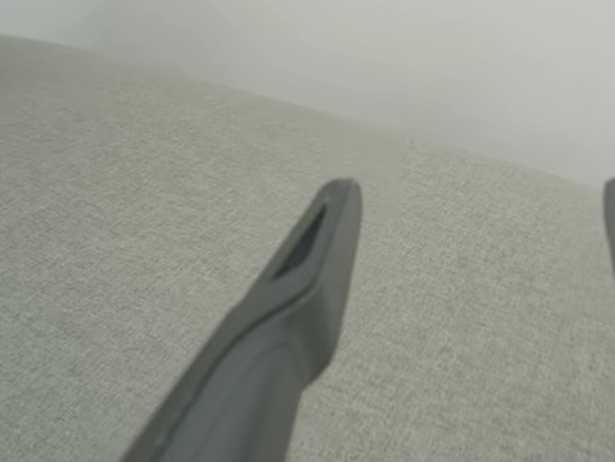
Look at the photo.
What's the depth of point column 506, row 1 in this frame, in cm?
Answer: That's 53.4 centimeters.
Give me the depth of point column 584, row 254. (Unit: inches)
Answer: Approximately 12.3 inches.
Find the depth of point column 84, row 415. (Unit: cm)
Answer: It's about 25.1 centimeters away.
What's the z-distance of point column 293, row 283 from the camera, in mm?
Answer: Maybe 89 millimeters.
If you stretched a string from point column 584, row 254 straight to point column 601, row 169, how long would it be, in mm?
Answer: I get 291 millimeters.
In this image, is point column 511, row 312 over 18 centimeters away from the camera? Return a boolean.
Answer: true
